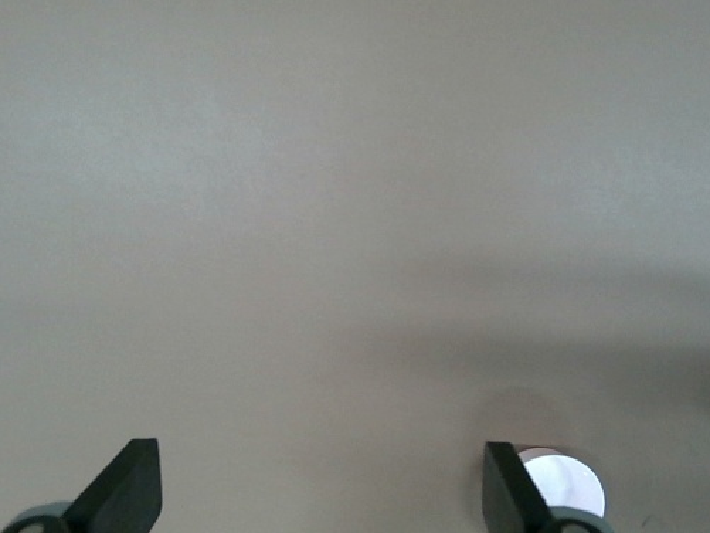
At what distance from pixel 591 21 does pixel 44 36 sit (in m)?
0.567

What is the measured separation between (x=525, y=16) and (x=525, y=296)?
0.297m

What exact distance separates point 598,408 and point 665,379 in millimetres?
83

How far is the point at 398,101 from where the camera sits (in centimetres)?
57.6

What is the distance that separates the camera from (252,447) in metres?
0.617

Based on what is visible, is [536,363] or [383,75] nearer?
[383,75]

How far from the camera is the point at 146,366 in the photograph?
0.603 metres

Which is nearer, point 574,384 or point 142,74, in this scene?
point 142,74

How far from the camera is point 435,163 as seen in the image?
0.585 metres

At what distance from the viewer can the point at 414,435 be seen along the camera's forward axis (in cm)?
62.0

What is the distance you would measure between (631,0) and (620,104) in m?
0.106

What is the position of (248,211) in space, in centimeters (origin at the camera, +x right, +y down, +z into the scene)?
(-11.3, -5.8, 58.6)

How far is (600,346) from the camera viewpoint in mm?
612

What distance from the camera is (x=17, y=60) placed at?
1.844 feet

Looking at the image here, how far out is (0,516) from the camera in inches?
24.37

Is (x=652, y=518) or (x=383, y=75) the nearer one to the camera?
(x=383, y=75)

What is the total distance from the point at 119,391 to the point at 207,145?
0.288 m

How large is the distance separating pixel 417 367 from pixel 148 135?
382 mm

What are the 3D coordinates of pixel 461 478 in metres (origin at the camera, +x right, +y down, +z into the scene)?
(0.122, 0.243, 0.627)

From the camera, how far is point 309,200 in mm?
586

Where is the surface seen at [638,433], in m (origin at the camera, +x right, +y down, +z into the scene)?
(0.325, 0.191, 0.625)
